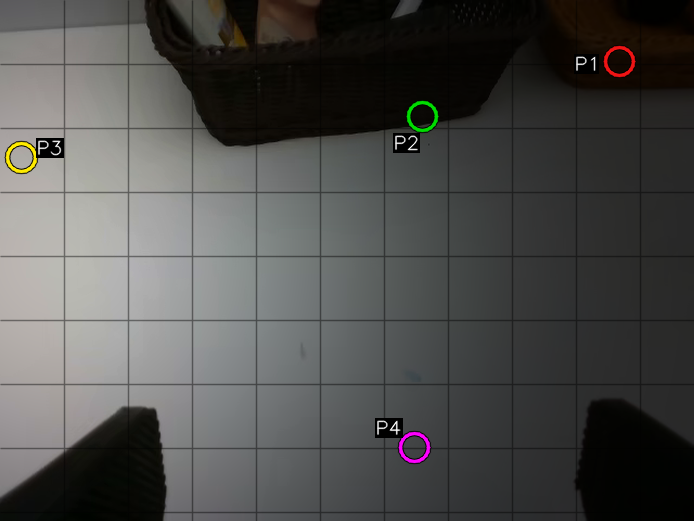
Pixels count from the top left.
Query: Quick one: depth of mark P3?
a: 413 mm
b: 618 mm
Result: a
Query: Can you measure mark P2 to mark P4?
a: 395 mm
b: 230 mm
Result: b
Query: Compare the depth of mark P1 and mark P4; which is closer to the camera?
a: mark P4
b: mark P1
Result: a
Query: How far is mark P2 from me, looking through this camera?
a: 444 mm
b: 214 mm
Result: a
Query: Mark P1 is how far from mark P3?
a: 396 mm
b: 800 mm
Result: a
